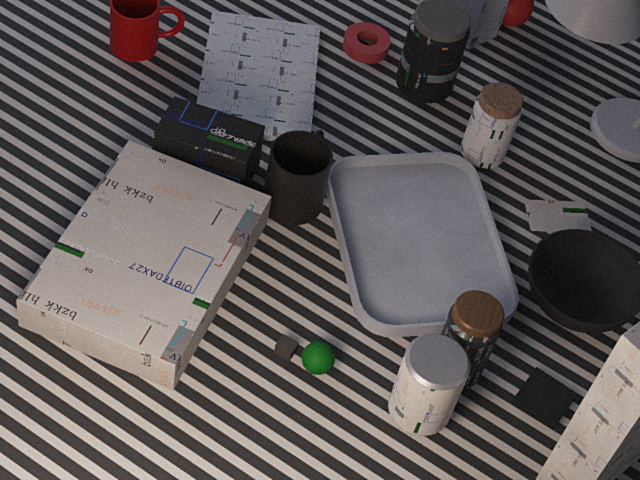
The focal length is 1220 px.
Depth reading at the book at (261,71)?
approx. 5.7 feet
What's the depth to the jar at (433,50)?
approx. 5.5 feet
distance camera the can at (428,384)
approx. 4.3 feet
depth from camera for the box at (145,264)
approx. 4.7 feet
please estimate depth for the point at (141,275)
approx. 4.7 feet
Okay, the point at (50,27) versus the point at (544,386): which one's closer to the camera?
the point at (544,386)
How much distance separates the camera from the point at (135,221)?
approx. 4.8 feet
